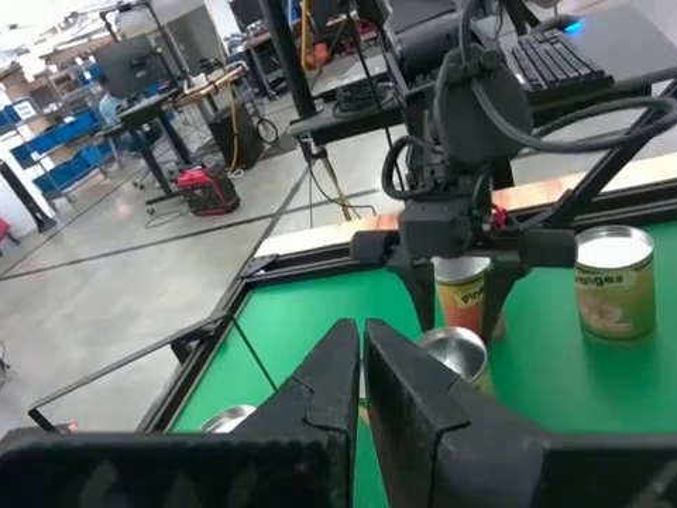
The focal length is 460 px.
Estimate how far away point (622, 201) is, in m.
0.618
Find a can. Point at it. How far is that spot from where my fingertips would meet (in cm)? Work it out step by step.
Where the fingertips would meet: pixel (360, 337), depth: about 11.0 cm
Can: pixel (614, 267), depth: about 40.3 cm
Forward = object depth - fingertip depth = 40.3 - 11.0 = 29.3 cm
Right of the fingertips: about 25.3 cm
Down from the fingertips: about -1.1 cm
Straight-line distance = sqrt(forward^2 + right^2 + down^2) = sqrt(29.3^2 + 25.3^2 + (-1.1)^2) = 38.7 cm
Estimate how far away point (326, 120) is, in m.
1.043
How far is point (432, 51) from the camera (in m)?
0.372
